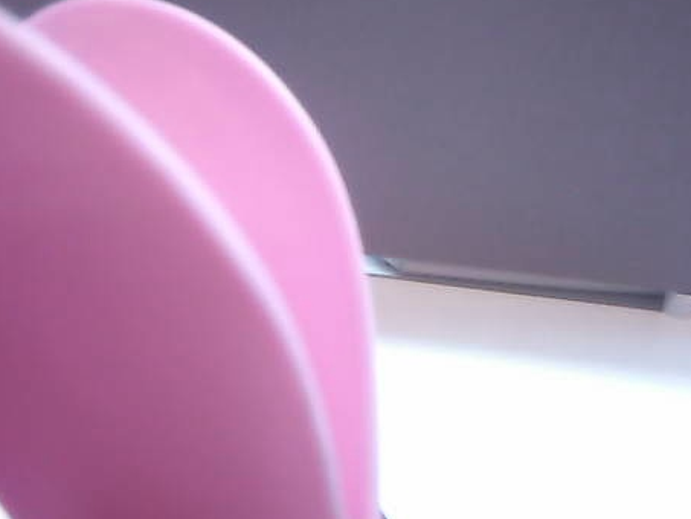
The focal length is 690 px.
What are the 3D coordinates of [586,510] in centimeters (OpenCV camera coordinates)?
(11.6, 12.1, 34.4)

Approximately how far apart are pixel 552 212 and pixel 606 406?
154 millimetres

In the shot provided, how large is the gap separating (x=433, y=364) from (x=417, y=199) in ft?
0.447

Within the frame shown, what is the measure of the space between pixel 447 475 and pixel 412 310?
18.4cm

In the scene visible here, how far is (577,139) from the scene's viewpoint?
49.7 cm

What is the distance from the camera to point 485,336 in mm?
499

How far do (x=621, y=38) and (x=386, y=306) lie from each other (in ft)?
0.802

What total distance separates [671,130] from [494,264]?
0.155 meters

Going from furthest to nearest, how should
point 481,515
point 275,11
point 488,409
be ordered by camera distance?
point 275,11
point 488,409
point 481,515

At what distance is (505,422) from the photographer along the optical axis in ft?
1.329

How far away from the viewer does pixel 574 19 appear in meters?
0.462

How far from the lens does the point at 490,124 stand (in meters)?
0.499

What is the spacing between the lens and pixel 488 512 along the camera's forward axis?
33.5 centimetres

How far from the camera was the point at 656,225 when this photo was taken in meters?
0.519

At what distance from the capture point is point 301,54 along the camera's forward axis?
49.3 cm

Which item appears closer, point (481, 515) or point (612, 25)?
point (481, 515)

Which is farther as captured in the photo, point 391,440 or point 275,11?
point 275,11

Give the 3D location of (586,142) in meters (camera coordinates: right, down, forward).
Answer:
(0.170, -0.083, 0.497)

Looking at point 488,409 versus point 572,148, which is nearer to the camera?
point 488,409

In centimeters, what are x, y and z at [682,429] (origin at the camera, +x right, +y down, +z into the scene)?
(19.6, 9.9, 41.6)

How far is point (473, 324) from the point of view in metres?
0.515

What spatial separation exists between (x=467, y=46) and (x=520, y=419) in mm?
249

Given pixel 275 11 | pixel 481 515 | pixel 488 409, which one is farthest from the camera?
pixel 275 11
